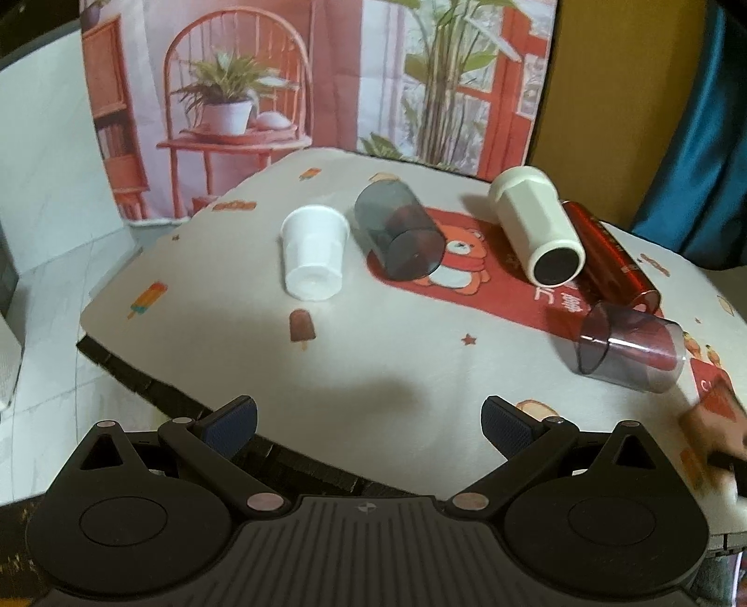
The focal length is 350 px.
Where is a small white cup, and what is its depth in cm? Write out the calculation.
Location: (315, 232)
Opposite edges: (315, 205), (315, 300)
Size in pixels = 300 - 205 = 95 px
Actual size ≈ 8.6 cm
Distance = focal length × actual size / size in pixels = 350 × 8.6 / 95 = 31.7 cm
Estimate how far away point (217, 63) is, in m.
0.609
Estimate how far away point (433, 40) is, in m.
0.531
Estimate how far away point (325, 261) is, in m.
0.280
